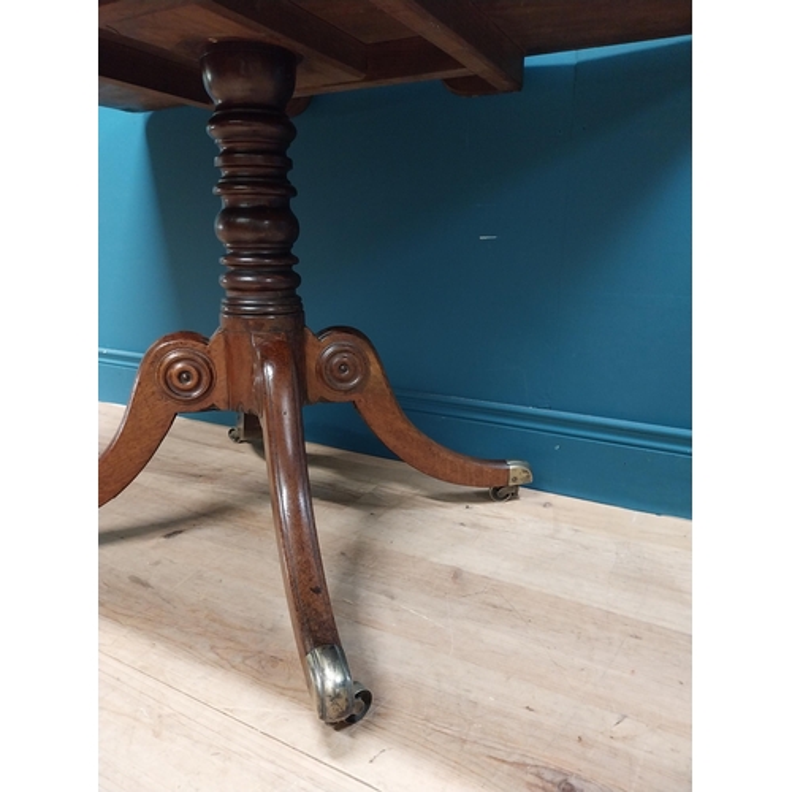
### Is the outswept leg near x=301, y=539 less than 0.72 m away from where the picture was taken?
Nope.

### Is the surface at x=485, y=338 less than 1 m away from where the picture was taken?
Nope.

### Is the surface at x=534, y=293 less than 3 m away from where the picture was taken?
Yep.

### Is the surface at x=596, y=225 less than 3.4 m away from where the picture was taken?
Yep.

